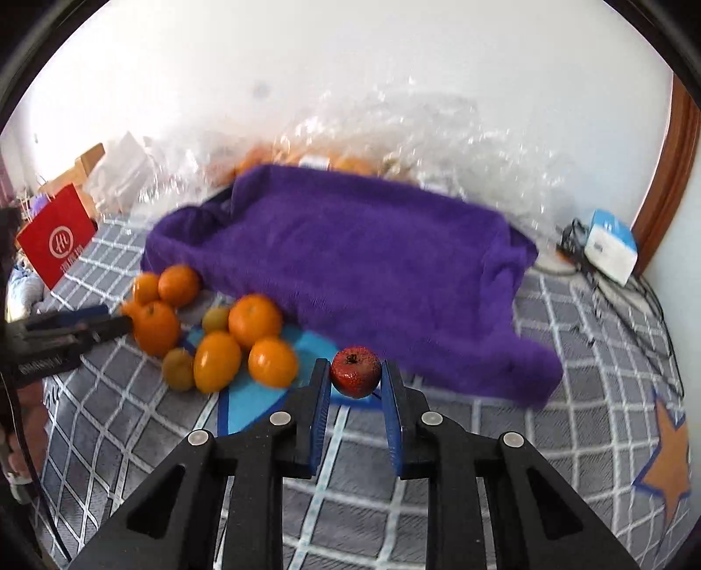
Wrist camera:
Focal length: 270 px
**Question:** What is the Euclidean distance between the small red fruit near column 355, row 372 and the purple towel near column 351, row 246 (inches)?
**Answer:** Approximately 6.8 inches.

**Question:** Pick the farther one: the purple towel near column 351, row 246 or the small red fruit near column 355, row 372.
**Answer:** The purple towel.

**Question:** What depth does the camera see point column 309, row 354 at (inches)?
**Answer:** Approximately 7.3 inches.

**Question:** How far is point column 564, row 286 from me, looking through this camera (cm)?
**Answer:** Approximately 23.1 centimetres.

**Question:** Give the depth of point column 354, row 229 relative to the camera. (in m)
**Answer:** Approximately 0.282 metres.

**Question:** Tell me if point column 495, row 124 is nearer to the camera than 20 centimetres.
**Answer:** No.

